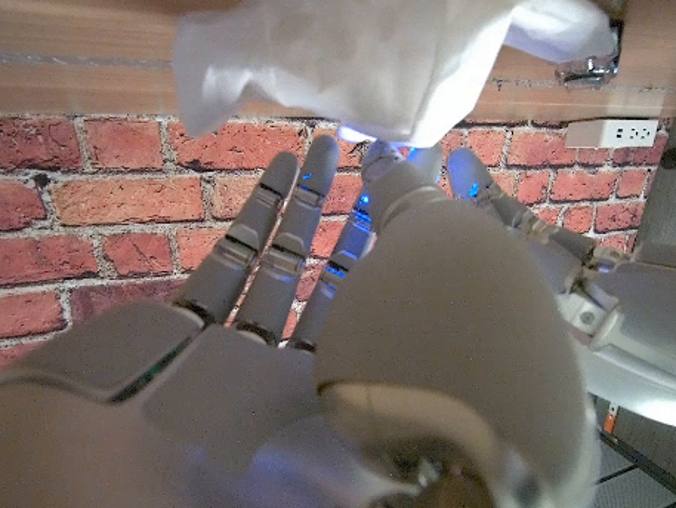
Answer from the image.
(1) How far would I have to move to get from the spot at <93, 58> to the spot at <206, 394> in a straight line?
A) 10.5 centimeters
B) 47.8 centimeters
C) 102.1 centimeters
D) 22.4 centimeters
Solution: D) 22.4 centimeters
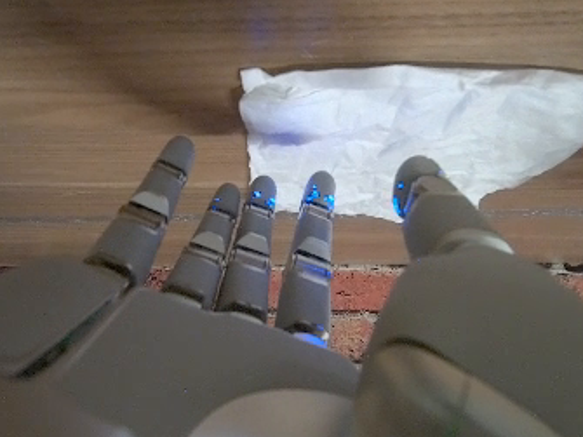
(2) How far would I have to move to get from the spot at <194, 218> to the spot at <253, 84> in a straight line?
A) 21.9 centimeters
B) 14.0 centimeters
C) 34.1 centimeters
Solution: A) 21.9 centimeters
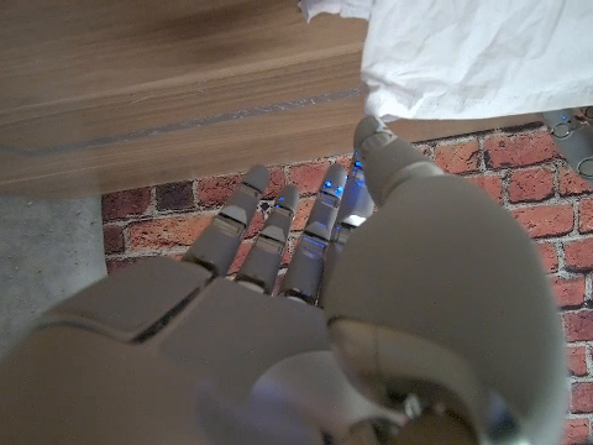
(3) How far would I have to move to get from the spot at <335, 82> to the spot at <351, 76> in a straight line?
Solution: 1.7 centimeters.
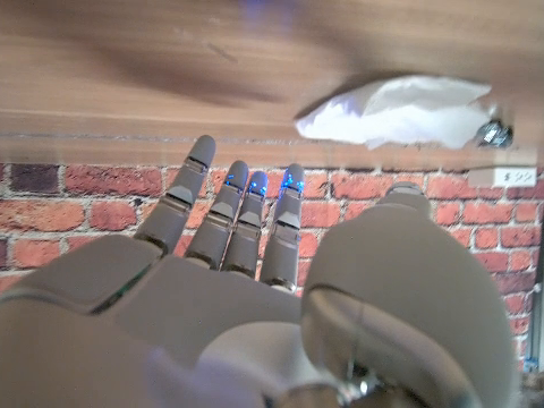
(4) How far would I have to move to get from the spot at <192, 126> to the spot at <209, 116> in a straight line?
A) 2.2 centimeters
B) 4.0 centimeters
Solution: B) 4.0 centimeters
